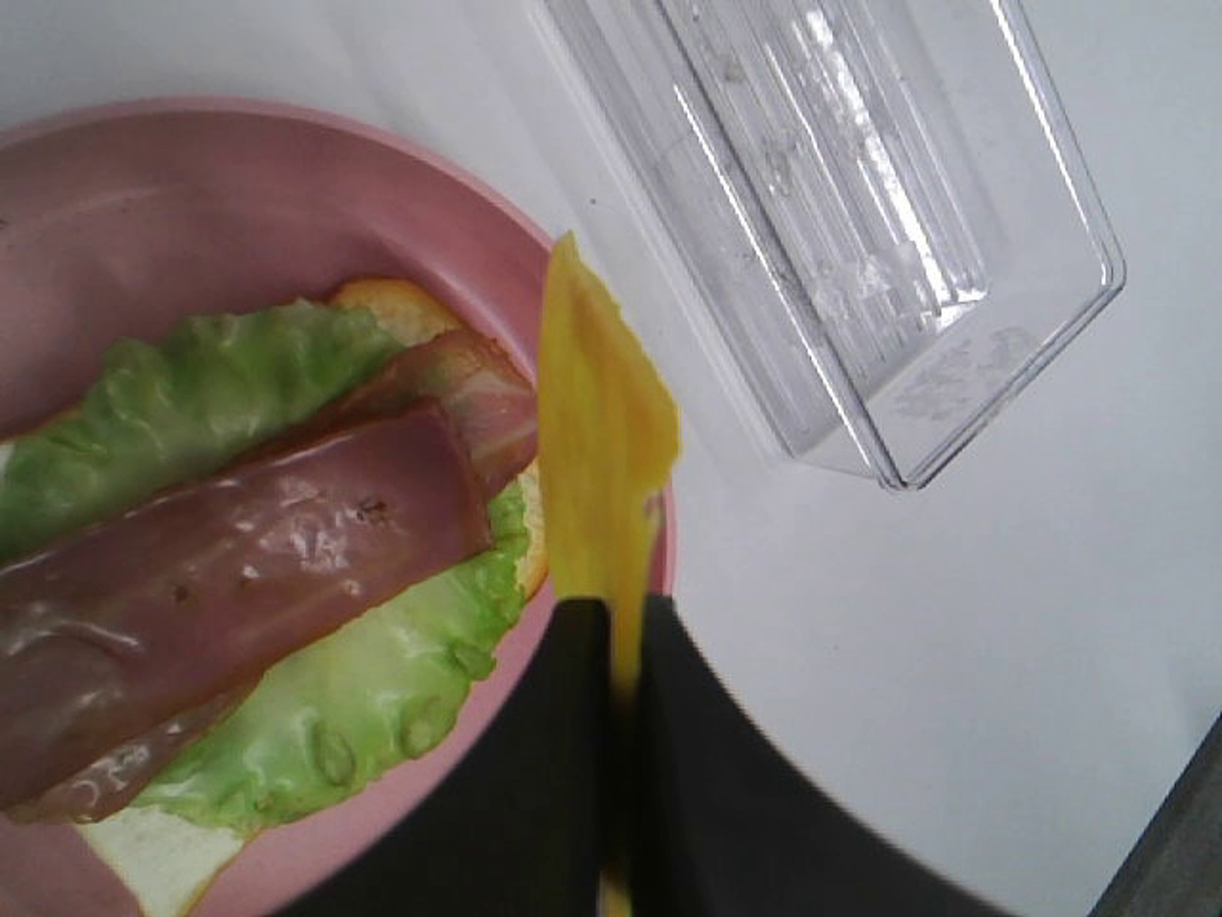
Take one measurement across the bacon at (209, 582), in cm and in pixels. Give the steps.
Real span ≈ 4.4 cm
Endpoints: (163, 495), (259, 676)
Span in pixels = √((259 − 163)² + (676 − 495)²) = 205 px
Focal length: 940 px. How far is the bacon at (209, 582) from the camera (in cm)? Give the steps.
Depth = focal length × real span ÷ span in pixels = 940 × 4.4 ÷ 205 = 20.2 cm
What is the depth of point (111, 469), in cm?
19.4
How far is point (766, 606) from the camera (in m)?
0.32
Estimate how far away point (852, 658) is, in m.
0.34
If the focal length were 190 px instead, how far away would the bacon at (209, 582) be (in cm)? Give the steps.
Depth = focal length × real span ÷ span in pixels = 190 × 4.4 ÷ 205 = 4.1 cm
